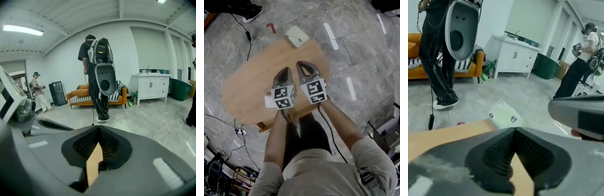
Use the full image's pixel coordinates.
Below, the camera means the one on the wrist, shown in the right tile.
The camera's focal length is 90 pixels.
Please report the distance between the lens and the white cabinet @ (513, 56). I'd estimate 1.50 m.
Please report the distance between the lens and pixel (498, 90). I'd estimate 1.38 m.
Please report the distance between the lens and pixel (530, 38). I'd estimate 2.01 m.
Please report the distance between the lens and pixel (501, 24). I'd estimate 1.38 m.
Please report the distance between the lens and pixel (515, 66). I'd estimate 1.69 m.
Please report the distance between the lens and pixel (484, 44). I'd estimate 1.51 m.
